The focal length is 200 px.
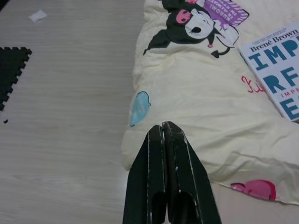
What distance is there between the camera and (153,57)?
0.49 m

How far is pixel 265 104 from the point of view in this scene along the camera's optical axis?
37.8 centimetres

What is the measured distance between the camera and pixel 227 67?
41.7cm

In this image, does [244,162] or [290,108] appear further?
[290,108]

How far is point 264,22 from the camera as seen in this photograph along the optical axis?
482mm

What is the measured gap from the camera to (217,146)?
13.27 inches

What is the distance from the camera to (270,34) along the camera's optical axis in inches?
17.89

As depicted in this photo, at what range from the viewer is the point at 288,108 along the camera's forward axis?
38.4cm

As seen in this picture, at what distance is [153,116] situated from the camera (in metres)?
0.41

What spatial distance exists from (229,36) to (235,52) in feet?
0.18

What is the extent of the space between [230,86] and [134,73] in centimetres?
24.3

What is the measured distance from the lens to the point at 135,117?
46.9 cm

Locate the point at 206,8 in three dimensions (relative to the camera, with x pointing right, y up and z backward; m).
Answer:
(0.144, 0.262, -0.503)

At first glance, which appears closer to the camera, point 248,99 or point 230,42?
point 248,99

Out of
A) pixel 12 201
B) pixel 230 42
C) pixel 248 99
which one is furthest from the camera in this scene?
pixel 12 201

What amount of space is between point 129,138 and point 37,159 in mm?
616

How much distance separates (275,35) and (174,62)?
0.24 metres

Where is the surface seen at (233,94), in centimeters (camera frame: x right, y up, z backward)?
(16.1, 3.2, -38.1)

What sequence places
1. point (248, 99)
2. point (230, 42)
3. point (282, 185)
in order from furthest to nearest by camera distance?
point (230, 42) → point (248, 99) → point (282, 185)

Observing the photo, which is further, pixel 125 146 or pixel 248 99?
pixel 125 146

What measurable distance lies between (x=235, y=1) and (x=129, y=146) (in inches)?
17.77

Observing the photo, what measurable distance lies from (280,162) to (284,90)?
163mm

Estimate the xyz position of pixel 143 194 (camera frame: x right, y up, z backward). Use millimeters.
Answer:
(-2, -27, -66)
